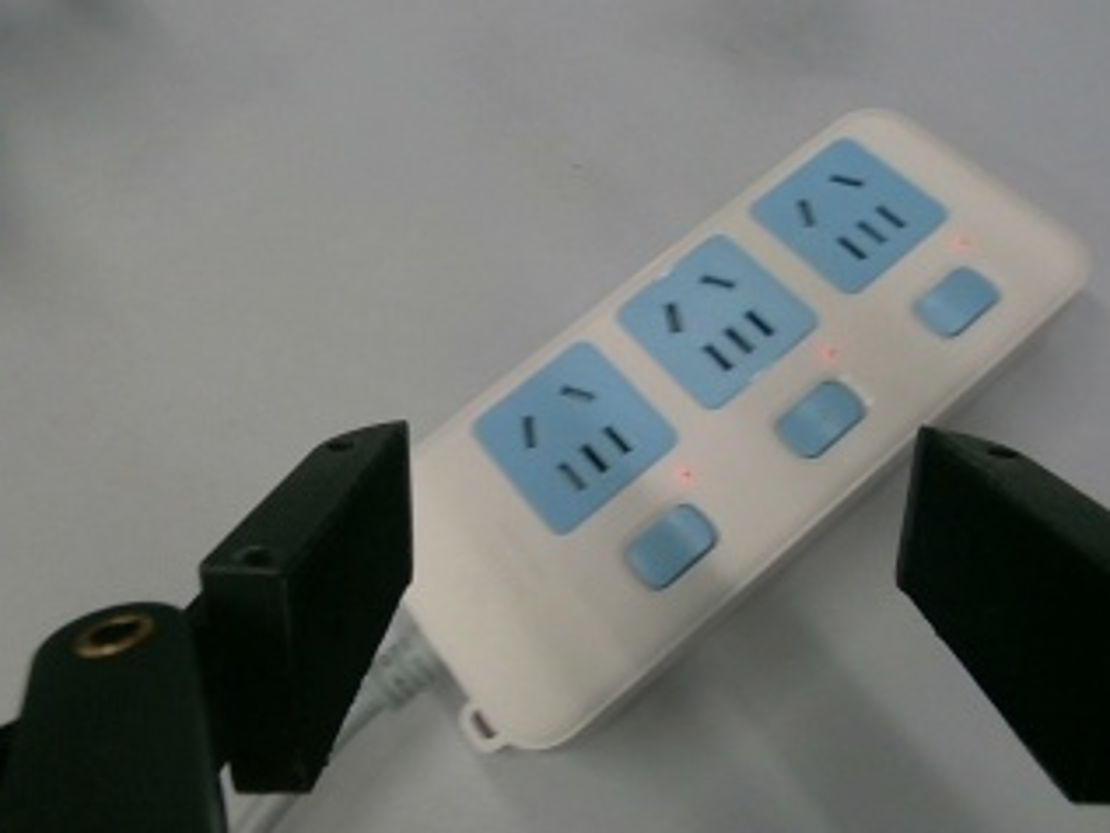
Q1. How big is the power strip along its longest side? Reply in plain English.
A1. The estimated length of the power strip is 16.3 centimeters.

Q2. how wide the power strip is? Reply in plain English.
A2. Width-wise, the power strip comes in at 6.8 centimeters.

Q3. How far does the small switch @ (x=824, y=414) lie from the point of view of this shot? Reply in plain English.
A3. Judging by eye, the small switch @ (x=824, y=414) is 16.1 centimeters from the camera.

